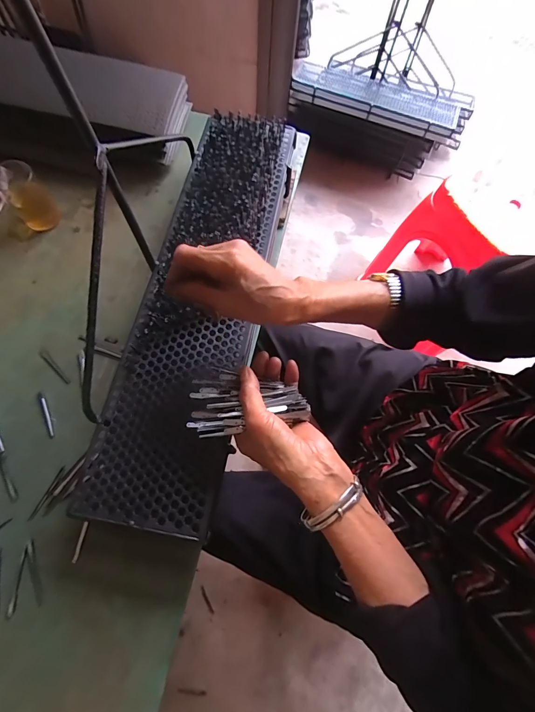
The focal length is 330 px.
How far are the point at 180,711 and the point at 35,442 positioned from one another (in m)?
0.801

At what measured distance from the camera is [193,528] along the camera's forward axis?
32.9 cm

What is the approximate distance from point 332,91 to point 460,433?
1464 millimetres

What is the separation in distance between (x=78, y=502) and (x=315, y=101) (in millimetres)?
1509

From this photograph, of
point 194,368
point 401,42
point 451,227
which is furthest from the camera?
point 401,42

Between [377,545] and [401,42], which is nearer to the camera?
[377,545]

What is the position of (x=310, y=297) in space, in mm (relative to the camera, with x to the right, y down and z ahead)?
(42, -58, 326)

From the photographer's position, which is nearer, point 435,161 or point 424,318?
point 424,318

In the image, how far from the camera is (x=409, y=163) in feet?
4.523

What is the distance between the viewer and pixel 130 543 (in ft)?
1.235

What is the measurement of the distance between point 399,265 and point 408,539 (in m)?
1.247

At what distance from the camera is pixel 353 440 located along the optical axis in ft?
1.469

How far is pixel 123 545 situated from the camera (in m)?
0.376

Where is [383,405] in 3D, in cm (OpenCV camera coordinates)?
(15.8, 6.8, 44.6)

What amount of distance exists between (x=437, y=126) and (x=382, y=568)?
154.9 cm

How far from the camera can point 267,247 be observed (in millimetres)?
459

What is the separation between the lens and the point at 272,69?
1391mm

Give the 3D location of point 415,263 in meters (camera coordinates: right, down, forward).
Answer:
(0.603, -0.379, 1.335)

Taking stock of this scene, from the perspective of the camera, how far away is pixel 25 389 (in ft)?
1.420

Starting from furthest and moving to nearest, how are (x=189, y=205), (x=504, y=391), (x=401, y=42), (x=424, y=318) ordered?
(x=401, y=42) > (x=189, y=205) > (x=424, y=318) > (x=504, y=391)

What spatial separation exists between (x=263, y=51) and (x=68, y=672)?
73.17 inches

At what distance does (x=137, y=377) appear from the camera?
1.240 feet

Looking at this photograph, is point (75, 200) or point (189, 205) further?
point (75, 200)
